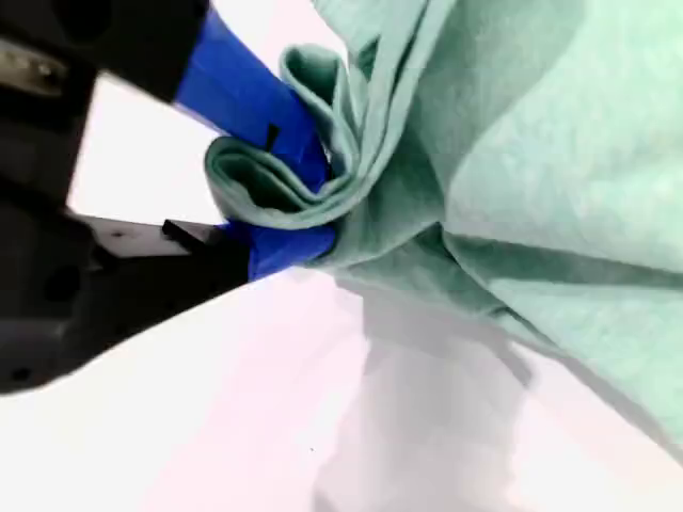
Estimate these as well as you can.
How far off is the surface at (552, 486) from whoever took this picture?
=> The z-distance from the camera to the surface at (552, 486) is 8.0cm.
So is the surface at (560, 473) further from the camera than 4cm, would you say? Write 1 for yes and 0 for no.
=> 1
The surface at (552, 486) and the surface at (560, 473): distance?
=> Measured in 3D, the distance from the surface at (552, 486) to the surface at (560, 473) is 0.3cm.
